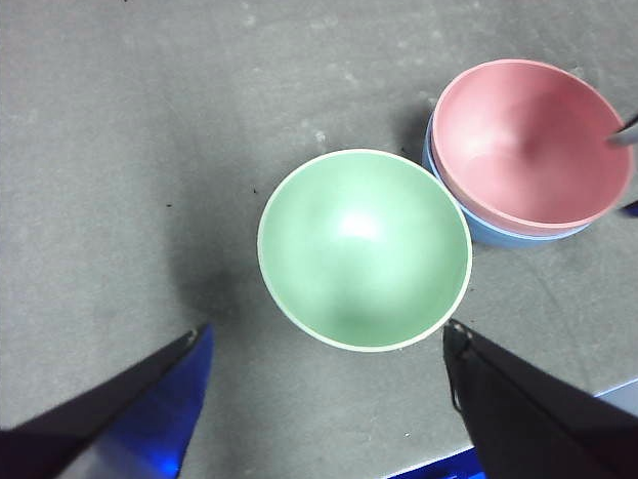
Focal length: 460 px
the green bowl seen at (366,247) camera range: 39.1 centimeters
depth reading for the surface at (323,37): 48.4 centimeters
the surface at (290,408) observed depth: 34.9 centimeters
